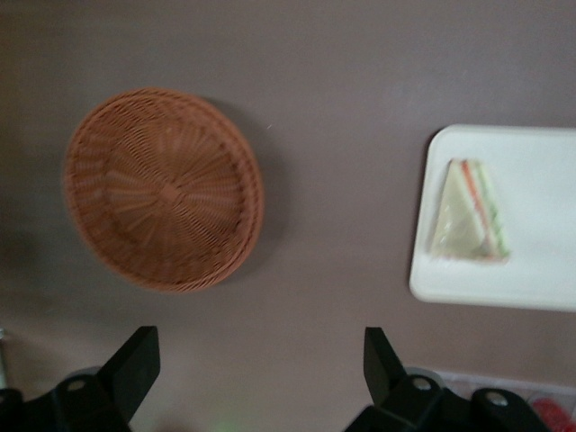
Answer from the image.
1. In image terms, is the reddish-brown wicker basket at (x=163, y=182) left of the end effector?
yes
2. how far ahead of the gripper tips is the reddish-brown wicker basket along its axis
(in metres)
around 0.377 m
3. Vertically, in the gripper's view, how far is the reddish-brown wicker basket from the jaws' center line? (in metres)
up by 0.049 m
